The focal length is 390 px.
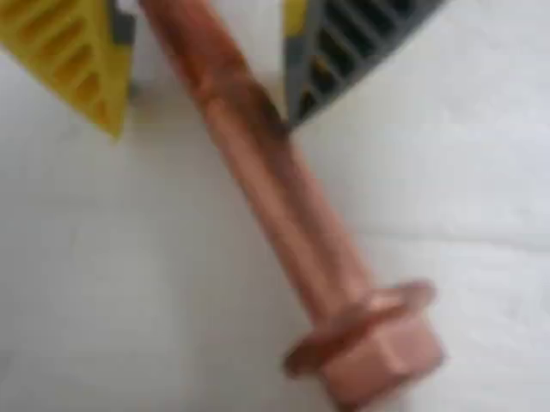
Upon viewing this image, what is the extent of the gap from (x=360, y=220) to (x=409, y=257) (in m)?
0.02

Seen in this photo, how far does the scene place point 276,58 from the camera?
0.433 feet

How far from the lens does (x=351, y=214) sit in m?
0.13

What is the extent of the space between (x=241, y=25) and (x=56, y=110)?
70 millimetres

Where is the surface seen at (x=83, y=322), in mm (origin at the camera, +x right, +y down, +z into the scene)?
(-68, 41, 138)

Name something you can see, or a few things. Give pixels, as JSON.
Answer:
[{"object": "copper bolt", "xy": [284, 214]}]

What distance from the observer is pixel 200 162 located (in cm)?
13.4

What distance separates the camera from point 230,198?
0.443 ft

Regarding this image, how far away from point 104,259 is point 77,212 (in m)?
0.02

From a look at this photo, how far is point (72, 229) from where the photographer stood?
13.7 cm

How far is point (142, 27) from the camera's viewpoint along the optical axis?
13.2cm

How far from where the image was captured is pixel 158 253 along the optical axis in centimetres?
13.8

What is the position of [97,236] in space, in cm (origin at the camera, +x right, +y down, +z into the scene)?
(-6.2, 1.1, 13.7)

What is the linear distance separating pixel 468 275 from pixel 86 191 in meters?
0.14

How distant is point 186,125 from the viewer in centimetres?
13.3
